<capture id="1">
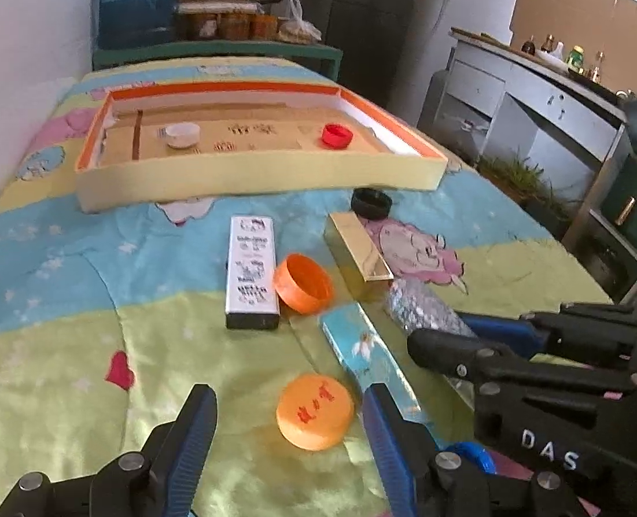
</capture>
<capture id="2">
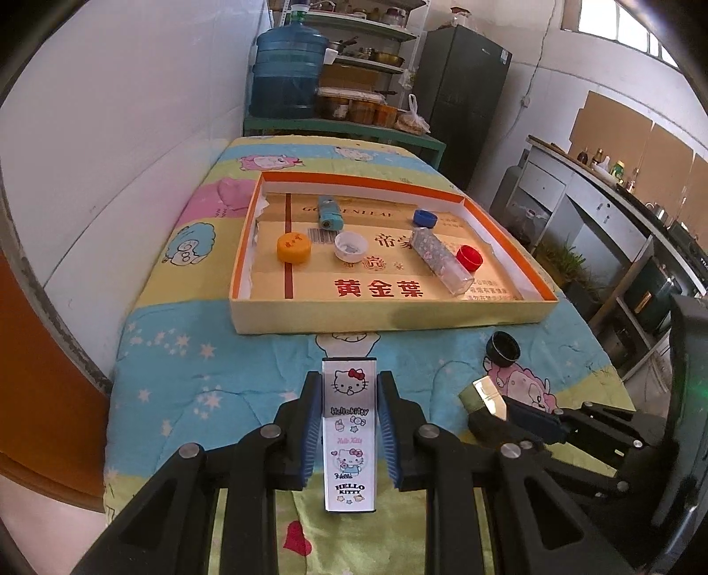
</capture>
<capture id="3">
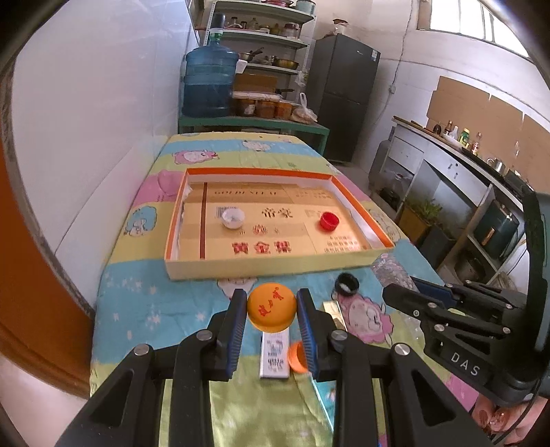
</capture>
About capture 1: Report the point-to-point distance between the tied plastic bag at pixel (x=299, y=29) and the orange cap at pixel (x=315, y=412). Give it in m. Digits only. 1.239
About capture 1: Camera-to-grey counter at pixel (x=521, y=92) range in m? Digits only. 1.099
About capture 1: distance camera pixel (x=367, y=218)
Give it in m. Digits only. 0.254
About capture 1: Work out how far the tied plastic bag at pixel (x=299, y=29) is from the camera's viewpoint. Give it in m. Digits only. 1.031
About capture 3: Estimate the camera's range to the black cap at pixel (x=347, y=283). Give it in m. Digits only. 0.241
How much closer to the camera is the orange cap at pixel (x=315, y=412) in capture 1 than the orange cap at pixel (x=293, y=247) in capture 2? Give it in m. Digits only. 0.096
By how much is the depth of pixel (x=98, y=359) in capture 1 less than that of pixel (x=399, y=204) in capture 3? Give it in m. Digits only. 1.241
